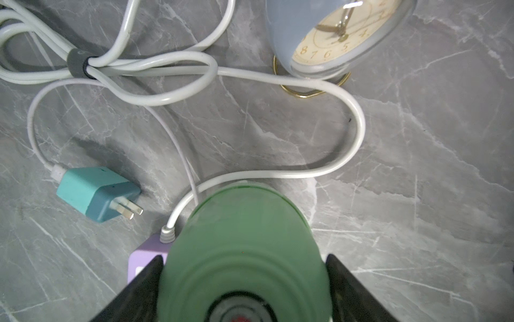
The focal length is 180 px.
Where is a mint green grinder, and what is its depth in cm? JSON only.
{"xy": [245, 271], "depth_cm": 6.5}
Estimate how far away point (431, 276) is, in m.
0.175
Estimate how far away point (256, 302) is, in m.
0.063
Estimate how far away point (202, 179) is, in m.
0.178
